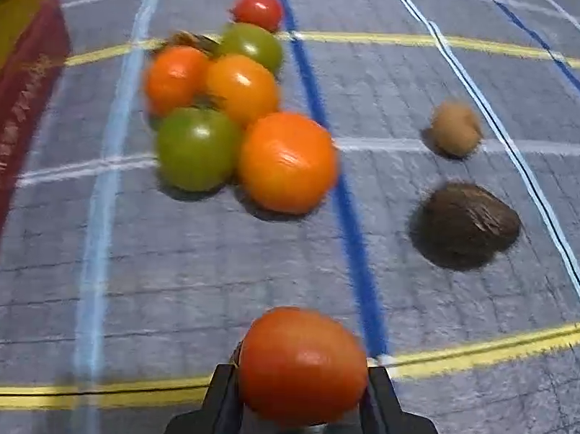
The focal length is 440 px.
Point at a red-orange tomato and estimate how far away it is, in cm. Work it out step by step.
Location: (302, 364)
Endpoints: (238, 367), (367, 367)
Apparent size = 367 - 238 = 129 px
Physical size ~ 3.1 cm
Depth = focal length * physical size / apparent size = 440 * 3.1 / 129 = 10.6 cm
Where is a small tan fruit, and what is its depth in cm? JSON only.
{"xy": [456, 129], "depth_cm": 19.3}
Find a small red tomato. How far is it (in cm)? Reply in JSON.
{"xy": [258, 10], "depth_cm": 24.0}
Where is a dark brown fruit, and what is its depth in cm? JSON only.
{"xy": [467, 226], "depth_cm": 15.5}
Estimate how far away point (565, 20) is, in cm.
34.5
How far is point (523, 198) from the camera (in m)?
0.20
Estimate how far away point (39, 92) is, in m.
0.21
